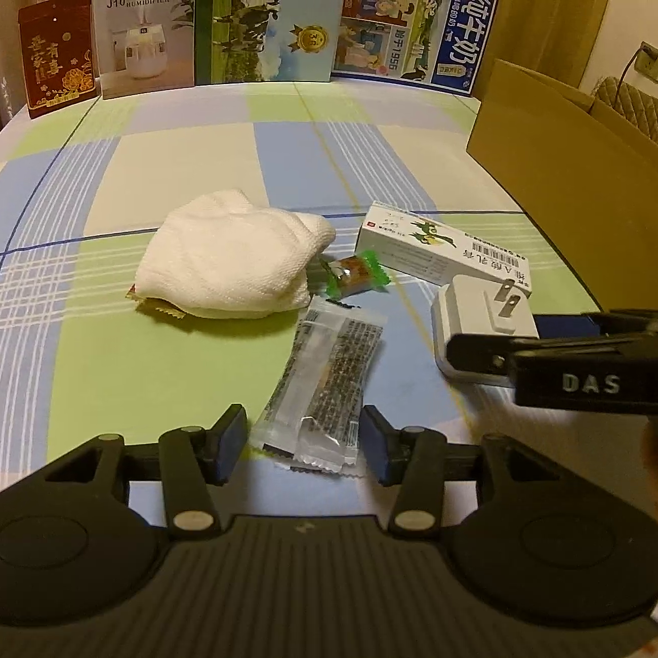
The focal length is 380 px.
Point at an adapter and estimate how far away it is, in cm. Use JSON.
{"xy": [476, 314], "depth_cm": 19.6}
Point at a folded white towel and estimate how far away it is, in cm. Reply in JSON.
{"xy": [233, 262], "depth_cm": 18.3}
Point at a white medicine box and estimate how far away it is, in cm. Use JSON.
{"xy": [441, 248], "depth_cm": 23.6}
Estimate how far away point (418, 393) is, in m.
0.196
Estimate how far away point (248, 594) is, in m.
0.044
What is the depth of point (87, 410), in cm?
16.8
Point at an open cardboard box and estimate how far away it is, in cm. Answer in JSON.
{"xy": [593, 192], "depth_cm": 23.9}
